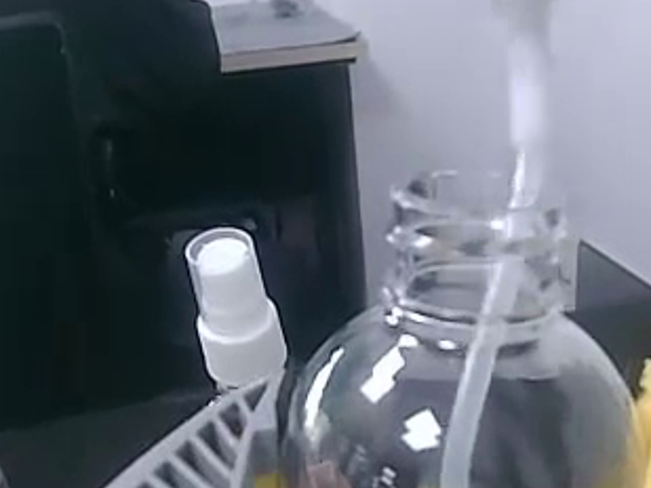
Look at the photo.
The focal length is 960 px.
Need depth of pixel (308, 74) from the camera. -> around 1.39 meters
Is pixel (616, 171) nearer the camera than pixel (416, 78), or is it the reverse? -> pixel (616, 171)
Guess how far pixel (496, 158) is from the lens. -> around 1.43 meters
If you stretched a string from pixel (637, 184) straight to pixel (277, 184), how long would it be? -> around 0.53 meters
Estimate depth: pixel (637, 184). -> around 1.13 meters
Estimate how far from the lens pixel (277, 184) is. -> around 1.42 meters
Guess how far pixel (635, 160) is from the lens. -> around 1.12 meters
